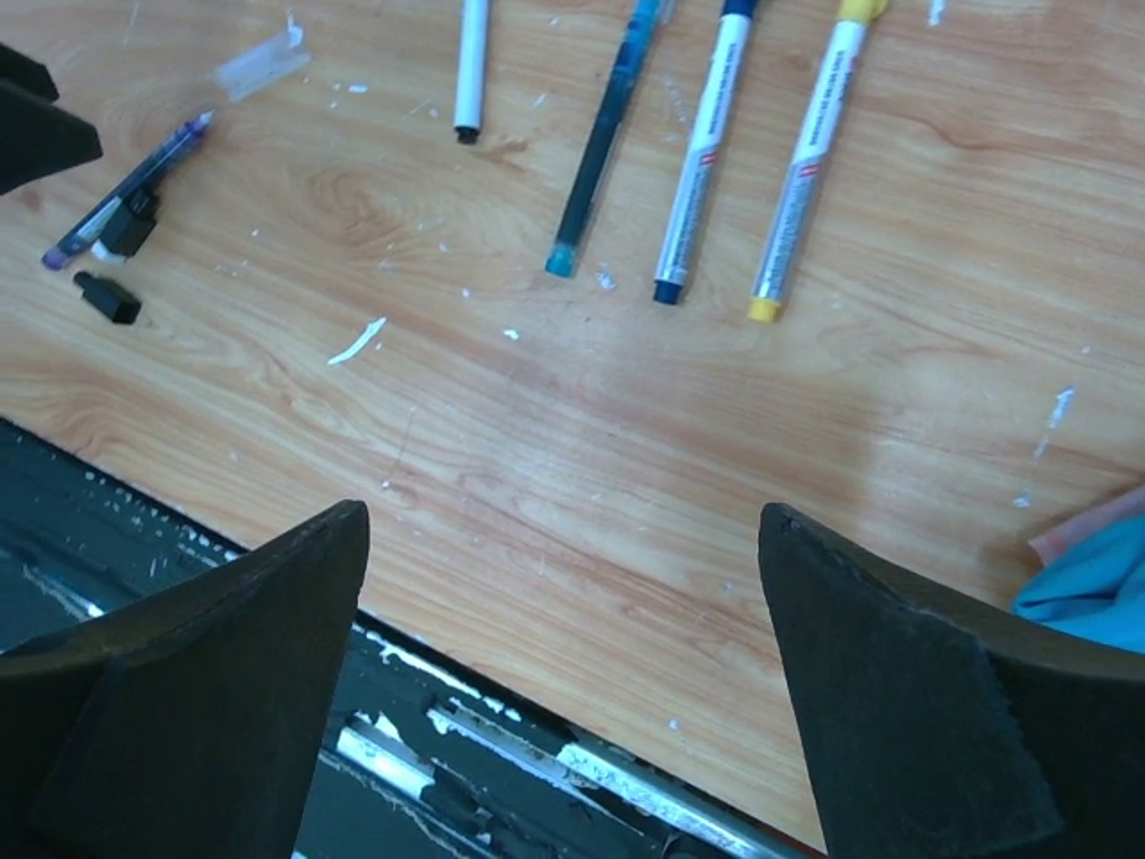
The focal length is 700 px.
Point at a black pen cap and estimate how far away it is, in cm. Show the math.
Pixel: (108, 296)
Edge pixels: (77, 272), (134, 318)
Span in pixels = √((134 - 77)² + (318 - 272)²) = 73 px
Physical span ≈ 3.4 cm
Depth = focal length × physical span / span in pixels = 700 × 3.4 / 73 = 32.6 cm
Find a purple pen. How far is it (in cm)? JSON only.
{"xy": [135, 179], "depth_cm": 32.3}
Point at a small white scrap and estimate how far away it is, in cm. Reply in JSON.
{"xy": [360, 342], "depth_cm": 29.9}
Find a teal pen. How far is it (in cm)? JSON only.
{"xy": [607, 145], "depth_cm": 25.4}
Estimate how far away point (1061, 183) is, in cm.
21.7
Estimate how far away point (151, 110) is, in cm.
32.6
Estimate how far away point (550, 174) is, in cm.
26.8
